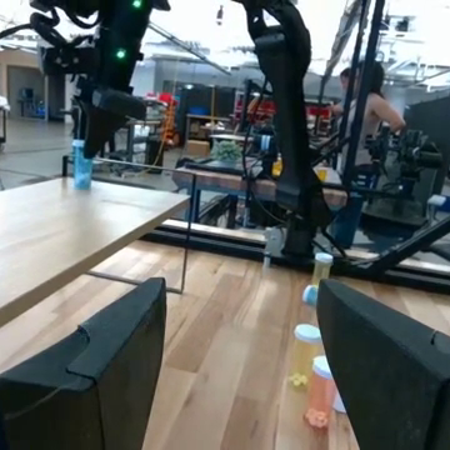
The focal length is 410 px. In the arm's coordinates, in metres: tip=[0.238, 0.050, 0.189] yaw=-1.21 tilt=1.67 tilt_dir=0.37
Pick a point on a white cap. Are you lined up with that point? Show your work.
White cap: at (305, 331)
Going straight down, the gripper lands: below the image
Gap right in the image ~ 0.095 m
Gap up in the image ~ 0.260 m
Image right, in the arm's axes = (cos(yaw), sin(yaw)) = (cos(-1.21), sin(-1.21)) = (0.353, -0.936)
Image up, in the arm's axes = (-sin(yaw), cos(yaw)) = (0.936, 0.353)
Move = gap right * image right + gap up * image up = 0.095 * (0.353, -0.936) + 0.260 * (0.936, 0.353) = (0.277, 0.003) m
Goal = tip + move = (0.238, 0.050) + (0.277, 0.003) = (0.515, 0.053) m
Length of the move = sqrt(0.277**2 + 0.003**2) = 0.277 m
Lined up (within 0.02 m)? 0.277 >= 0.02, so no
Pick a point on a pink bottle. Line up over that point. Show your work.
Pink bottle: at (323, 391)
Going straight down, the gripper lands: below the image
Gap right in the image ~ 0.102 m
Gap up in the image ~ 0.203 m
Image right, in the arm's axes = (cos(yaw), sin(yaw)) = (cos(-1.21), sin(-1.21)) = (0.353, -0.936)
Image up, in the arm's axes = (-sin(yaw), cos(yaw)) = (0.936, 0.353)
Move = gap right * image right + gap up * image up = 0.102 * (0.353, -0.936) + 0.203 * (0.936, 0.353) = (0.226, -0.024) m
Goal = tip + move = (0.238, 0.050) + (0.226, -0.024) = (0.464, 0.026) m
Length of the move = sqrt(0.226**2 + (-0.024)**2) = 0.227 m
Lined up before moving (within 0.02 m)? 0.227 >= 0.02, so no
